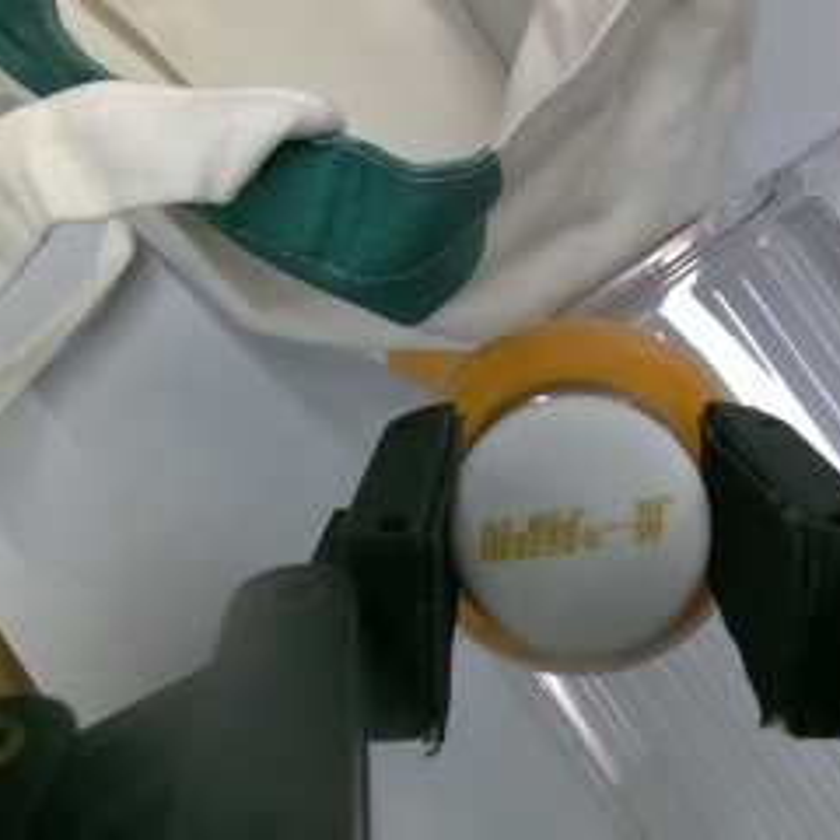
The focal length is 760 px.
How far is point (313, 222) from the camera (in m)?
0.143
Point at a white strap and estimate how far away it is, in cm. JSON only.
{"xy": [120, 148], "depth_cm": 13.1}
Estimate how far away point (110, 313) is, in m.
0.269
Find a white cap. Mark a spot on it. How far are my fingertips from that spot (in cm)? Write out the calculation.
Where the fingertips would meet: pixel (573, 463), depth ≈ 11.2 cm
White cap: pixel (579, 498), depth ≈ 8.6 cm
Ahead = object depth − fingertip depth = 8.6 − 11.2 = -2.6 cm
Right of the fingertips ≈ -0.1 cm
Down from the fingertips ≈ 0.3 cm
Total distance = √(ahead² + right² + down²) = √((-2.6)² + (-0.1)² + 0.3²) = 2.6 cm
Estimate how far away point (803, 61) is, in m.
0.250
